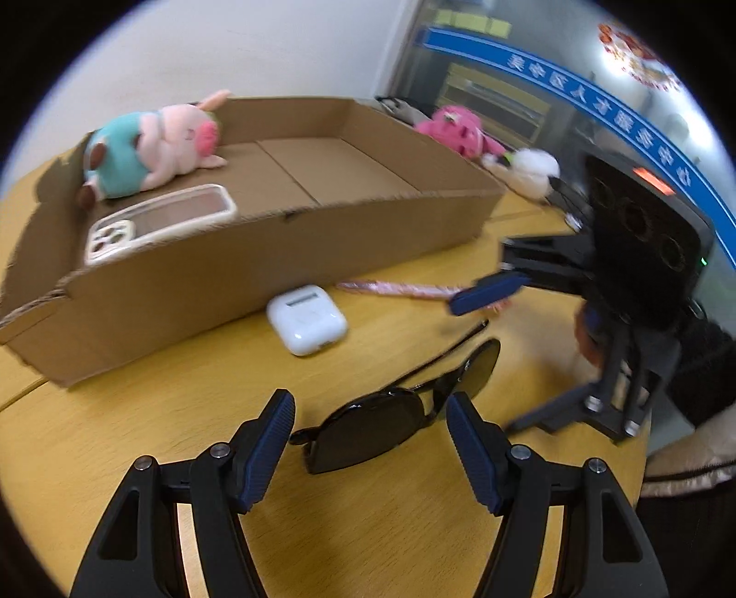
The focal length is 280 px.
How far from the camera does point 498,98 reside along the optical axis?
610 mm

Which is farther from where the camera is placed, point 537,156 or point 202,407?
point 537,156

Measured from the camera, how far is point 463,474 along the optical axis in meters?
0.14

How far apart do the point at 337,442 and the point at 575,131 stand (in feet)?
2.92

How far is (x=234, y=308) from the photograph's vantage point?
0.15 metres

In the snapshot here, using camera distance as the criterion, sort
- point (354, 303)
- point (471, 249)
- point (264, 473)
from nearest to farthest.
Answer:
1. point (264, 473)
2. point (354, 303)
3. point (471, 249)

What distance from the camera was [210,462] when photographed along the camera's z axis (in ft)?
0.21

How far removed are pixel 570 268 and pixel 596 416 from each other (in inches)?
3.93

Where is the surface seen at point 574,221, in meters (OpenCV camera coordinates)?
(0.501, -0.230, 0.528)

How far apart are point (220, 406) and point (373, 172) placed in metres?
0.34

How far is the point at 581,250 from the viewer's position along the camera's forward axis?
0.16 meters

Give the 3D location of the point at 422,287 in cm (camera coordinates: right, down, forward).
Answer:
(4.1, -2.2, 21.5)

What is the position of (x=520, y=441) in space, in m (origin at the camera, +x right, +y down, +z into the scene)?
(0.101, 0.084, 0.157)

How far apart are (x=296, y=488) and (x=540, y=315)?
265mm

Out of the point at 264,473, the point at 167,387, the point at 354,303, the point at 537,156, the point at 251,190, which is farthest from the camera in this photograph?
the point at 537,156

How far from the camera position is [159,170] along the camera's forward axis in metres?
0.19

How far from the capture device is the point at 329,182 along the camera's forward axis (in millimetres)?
300

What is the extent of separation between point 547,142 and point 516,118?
0.395ft

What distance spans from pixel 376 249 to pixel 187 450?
16.8 centimetres

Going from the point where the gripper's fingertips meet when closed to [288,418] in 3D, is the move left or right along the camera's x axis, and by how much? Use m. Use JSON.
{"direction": "left", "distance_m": 0.031}

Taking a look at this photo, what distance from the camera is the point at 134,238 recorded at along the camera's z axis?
0.534 ft

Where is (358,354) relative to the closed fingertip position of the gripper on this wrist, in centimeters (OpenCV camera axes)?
(-0.6, -1.1, 4.1)

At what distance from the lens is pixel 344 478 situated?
123 millimetres

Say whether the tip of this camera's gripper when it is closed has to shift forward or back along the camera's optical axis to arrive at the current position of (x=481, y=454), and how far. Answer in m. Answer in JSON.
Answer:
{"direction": "back", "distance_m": 0.058}

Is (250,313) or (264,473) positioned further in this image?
(250,313)

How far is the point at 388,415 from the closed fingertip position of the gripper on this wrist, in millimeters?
22
